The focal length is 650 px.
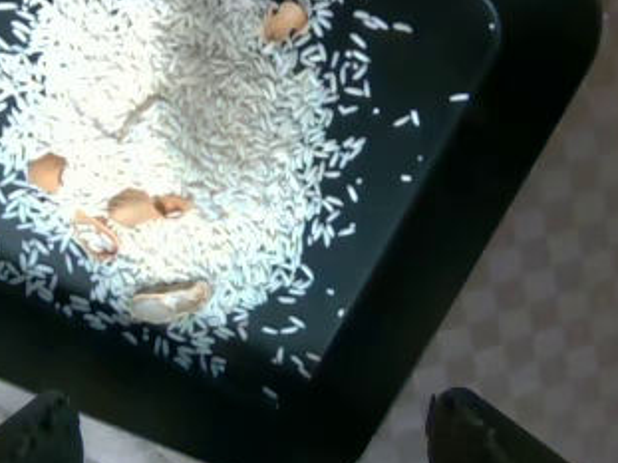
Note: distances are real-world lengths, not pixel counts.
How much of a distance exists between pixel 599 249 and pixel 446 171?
0.07m

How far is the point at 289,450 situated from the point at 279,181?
0.09 m

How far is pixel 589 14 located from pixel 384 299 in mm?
112

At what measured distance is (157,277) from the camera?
21.9 cm

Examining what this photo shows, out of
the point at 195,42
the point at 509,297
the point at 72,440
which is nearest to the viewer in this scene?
the point at 72,440

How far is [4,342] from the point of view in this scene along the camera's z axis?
0.650 ft

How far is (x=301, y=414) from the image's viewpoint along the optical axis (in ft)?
0.79

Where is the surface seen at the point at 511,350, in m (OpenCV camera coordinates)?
(0.078, 0.046, 0.262)

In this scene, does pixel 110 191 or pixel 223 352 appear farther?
pixel 223 352

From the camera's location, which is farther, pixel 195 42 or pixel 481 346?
pixel 481 346

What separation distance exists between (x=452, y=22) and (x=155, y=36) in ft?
0.34

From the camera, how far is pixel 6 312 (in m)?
0.21

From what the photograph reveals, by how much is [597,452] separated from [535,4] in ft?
0.60

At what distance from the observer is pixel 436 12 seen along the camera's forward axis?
0.732 feet

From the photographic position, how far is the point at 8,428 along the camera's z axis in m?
0.08

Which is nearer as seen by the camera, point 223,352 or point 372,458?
point 223,352

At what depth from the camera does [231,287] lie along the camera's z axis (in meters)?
0.23

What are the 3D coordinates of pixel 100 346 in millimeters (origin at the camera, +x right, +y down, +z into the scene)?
(-72, 40, 219)

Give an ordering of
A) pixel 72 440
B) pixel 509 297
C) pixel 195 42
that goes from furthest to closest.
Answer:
pixel 509 297
pixel 195 42
pixel 72 440

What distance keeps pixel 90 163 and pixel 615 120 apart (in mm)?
191

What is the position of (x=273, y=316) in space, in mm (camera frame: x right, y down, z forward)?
(-13, 31, 235)

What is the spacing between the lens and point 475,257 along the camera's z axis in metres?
0.21

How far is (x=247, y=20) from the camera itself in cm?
20.7
